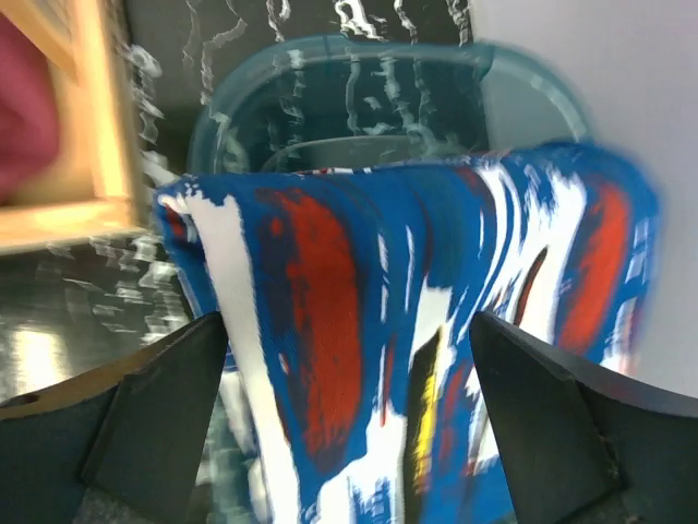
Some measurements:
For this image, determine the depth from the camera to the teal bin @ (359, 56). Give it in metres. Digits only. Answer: 0.234
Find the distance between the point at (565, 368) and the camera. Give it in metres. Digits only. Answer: 0.091
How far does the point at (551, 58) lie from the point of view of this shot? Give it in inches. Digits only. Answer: 11.7
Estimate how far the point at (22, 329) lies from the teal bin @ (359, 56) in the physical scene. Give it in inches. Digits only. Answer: 10.5
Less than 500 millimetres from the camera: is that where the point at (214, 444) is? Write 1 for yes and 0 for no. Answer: 1
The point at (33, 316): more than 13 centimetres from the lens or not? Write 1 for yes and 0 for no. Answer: 1
